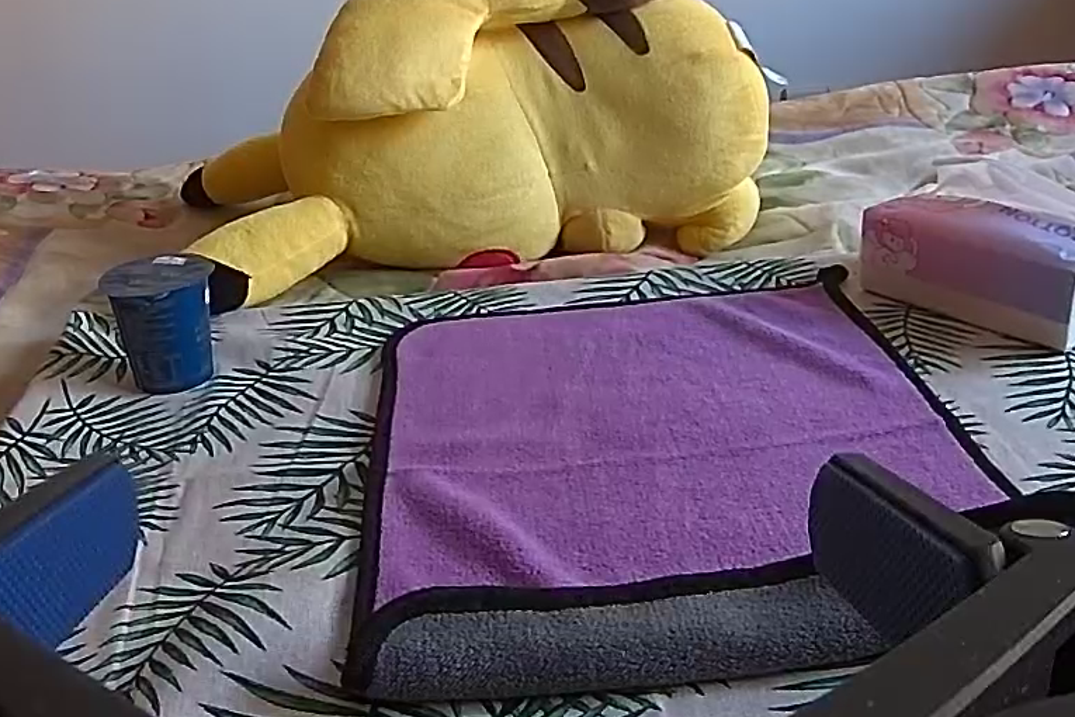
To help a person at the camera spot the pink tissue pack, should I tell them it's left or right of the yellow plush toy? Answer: right
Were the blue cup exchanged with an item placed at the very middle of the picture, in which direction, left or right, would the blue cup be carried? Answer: right
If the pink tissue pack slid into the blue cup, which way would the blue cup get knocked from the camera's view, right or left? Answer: left
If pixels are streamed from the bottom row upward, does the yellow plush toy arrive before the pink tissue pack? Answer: no
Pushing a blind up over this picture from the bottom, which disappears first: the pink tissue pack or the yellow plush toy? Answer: the pink tissue pack
